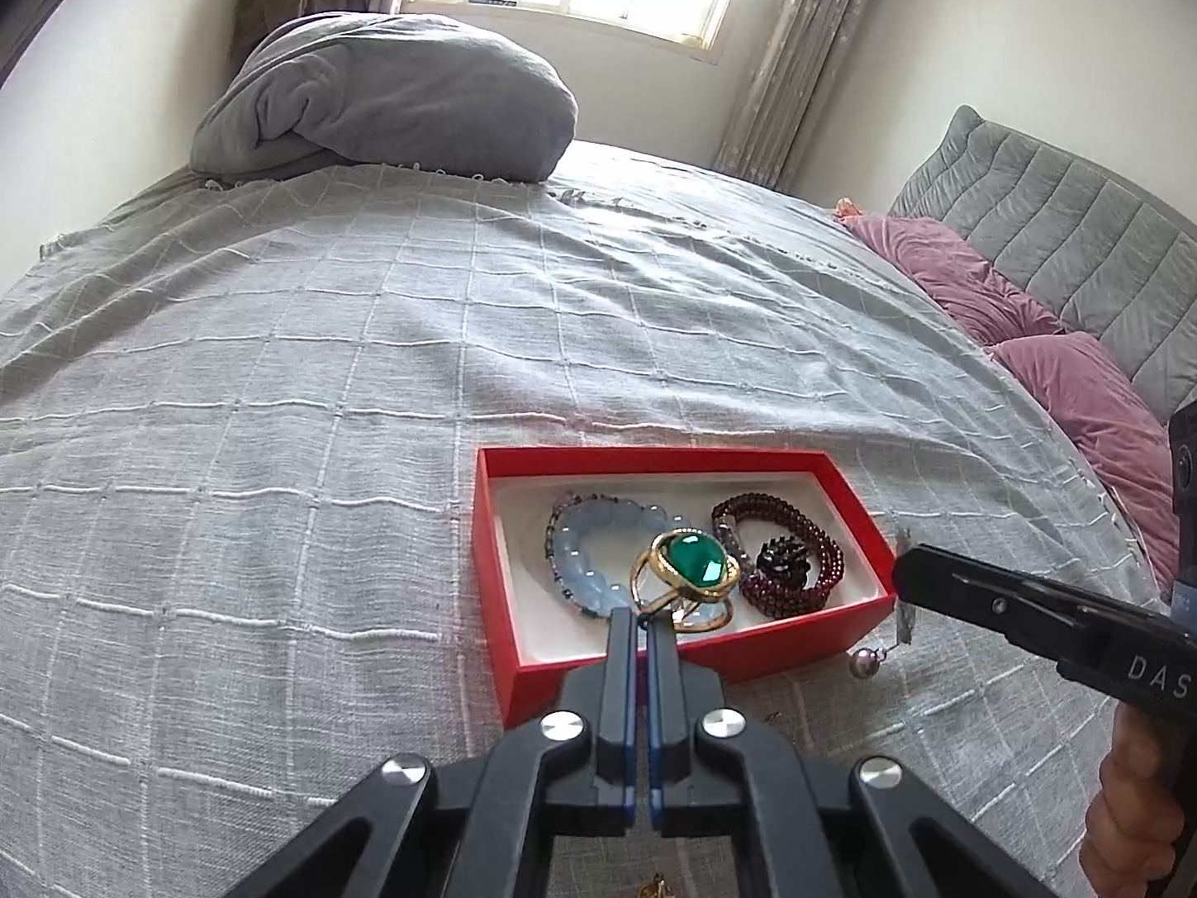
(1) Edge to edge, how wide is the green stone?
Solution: about 1.7 centimeters
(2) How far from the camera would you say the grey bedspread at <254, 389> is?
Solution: about 23.8 centimeters
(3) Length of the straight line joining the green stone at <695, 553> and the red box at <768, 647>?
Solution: about 6.9 centimeters
